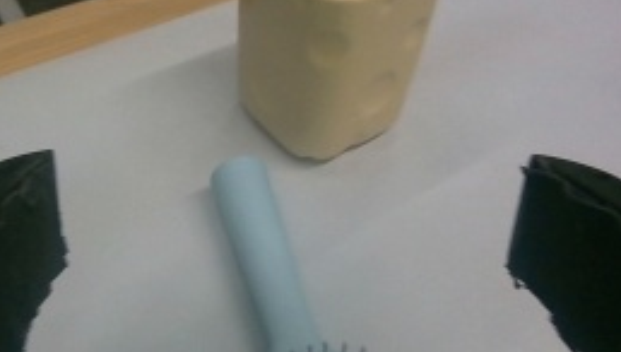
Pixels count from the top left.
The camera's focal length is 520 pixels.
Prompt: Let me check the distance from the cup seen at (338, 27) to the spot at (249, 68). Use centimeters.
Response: about 7.8 cm

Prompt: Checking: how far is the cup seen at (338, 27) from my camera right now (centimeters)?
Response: about 23.8 cm

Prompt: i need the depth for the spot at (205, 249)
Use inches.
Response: about 10.5 in

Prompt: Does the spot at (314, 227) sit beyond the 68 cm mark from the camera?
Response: no

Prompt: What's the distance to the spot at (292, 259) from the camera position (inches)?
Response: about 10.0 in

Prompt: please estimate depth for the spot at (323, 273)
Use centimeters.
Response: about 26.7 cm

